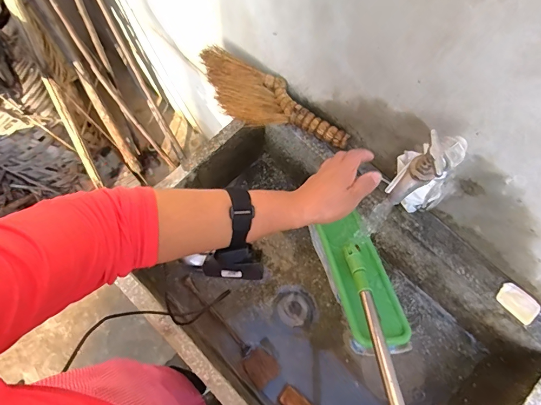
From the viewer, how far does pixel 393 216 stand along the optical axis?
27.81 inches

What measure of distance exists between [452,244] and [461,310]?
17.8 centimetres

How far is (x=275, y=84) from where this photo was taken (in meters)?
0.76

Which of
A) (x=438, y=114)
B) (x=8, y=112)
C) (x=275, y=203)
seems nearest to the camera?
(x=275, y=203)

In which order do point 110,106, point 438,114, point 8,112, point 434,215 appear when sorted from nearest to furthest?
1. point 438,114
2. point 434,215
3. point 8,112
4. point 110,106

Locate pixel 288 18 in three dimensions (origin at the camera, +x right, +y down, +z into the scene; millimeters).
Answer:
(30, -316, 625)

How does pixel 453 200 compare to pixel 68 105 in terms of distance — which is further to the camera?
pixel 68 105

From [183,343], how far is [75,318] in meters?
0.99

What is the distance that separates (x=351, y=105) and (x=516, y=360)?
58.4 centimetres

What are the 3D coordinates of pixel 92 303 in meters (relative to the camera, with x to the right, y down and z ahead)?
(-0.691, 0.391, 1.414)

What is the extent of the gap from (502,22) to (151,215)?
413 mm

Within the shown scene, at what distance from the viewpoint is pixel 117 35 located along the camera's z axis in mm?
1370

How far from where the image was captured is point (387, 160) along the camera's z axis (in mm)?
685

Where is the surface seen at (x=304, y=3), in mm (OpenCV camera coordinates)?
(53, -312, 570)

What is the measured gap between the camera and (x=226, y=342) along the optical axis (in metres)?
0.81

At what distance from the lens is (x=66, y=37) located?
1194mm

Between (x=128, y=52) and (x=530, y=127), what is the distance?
141.4cm

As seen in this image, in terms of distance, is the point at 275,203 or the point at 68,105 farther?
the point at 68,105

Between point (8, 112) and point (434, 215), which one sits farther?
point (8, 112)

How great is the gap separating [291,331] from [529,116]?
2.048 ft

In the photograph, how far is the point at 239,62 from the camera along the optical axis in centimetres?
77.8

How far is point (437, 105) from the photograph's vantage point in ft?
1.68

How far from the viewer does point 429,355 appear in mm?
785
